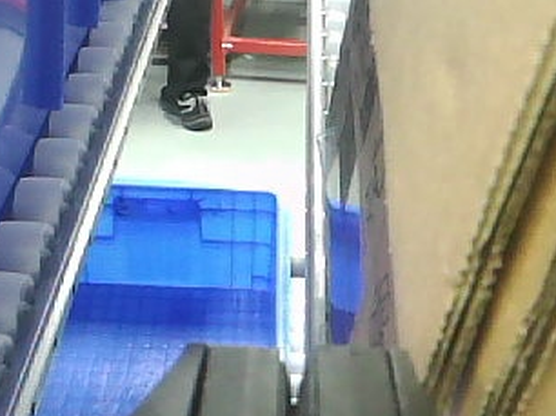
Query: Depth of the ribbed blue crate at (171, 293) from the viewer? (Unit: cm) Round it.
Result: 124
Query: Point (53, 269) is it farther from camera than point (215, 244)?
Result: No.
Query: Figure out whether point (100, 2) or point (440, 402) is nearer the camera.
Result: point (440, 402)
